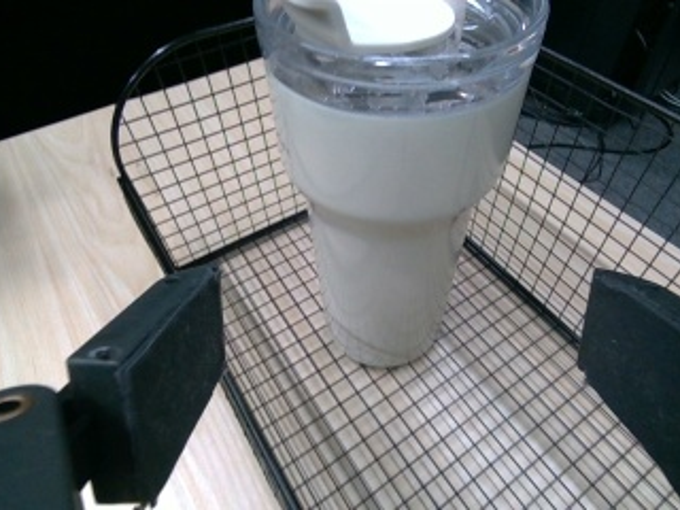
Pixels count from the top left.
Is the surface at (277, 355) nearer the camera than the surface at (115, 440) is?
no
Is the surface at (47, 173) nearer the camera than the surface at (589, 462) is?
no
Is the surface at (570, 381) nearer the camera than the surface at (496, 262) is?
yes
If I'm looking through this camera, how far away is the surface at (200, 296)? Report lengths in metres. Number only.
0.088
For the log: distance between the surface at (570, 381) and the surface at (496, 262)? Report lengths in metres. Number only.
0.098
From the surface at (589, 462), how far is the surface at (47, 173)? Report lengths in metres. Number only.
0.495
